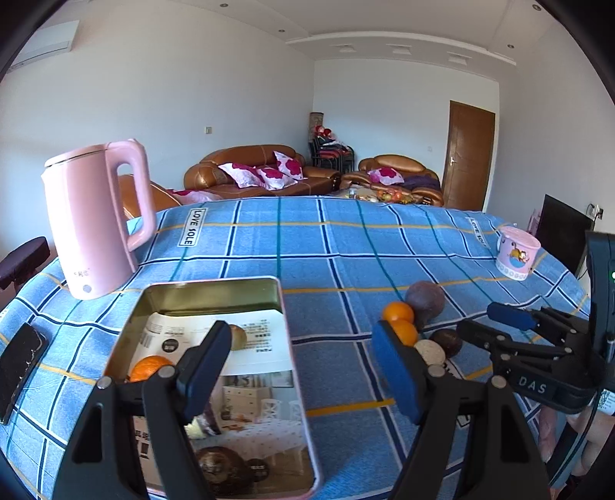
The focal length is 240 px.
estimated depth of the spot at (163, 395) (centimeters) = 5.9
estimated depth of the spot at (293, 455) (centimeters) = 12.3
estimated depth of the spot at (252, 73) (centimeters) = 243.5
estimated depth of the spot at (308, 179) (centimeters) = 304.8
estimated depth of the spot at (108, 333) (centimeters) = 19.5
